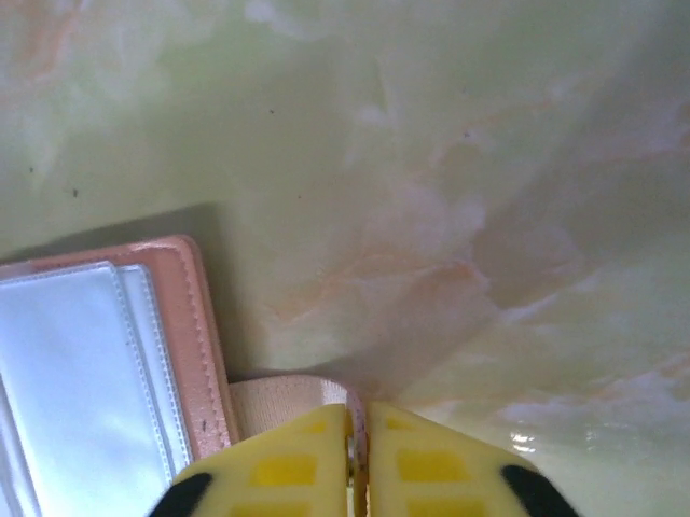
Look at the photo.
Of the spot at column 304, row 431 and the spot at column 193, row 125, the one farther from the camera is the spot at column 193, row 125.
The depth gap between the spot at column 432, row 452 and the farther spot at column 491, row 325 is 23 millimeters.
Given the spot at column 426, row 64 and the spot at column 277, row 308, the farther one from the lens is the spot at column 277, row 308.
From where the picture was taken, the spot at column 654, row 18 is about 76 millimeters away.
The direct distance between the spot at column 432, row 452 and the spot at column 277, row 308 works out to 53 millimeters.
